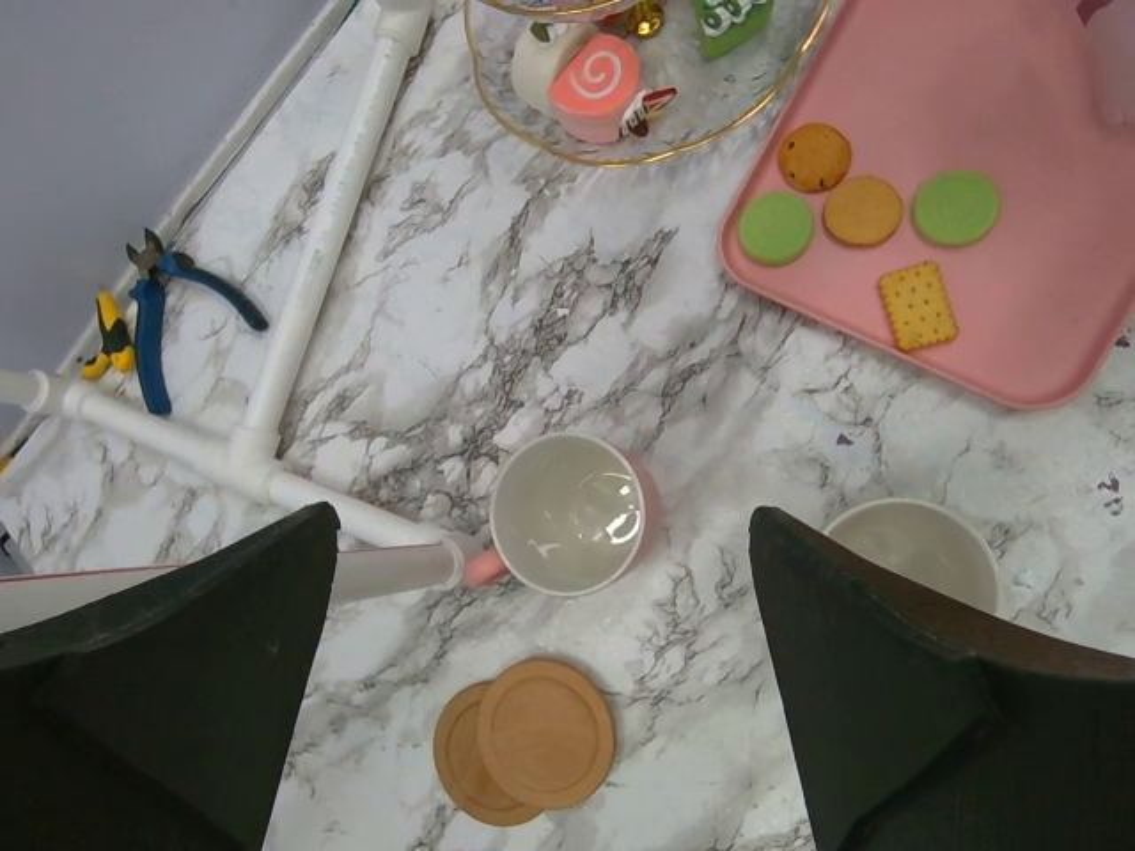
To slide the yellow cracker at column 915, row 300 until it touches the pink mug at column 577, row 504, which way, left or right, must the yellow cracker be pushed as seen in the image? left
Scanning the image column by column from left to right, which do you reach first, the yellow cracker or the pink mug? the pink mug
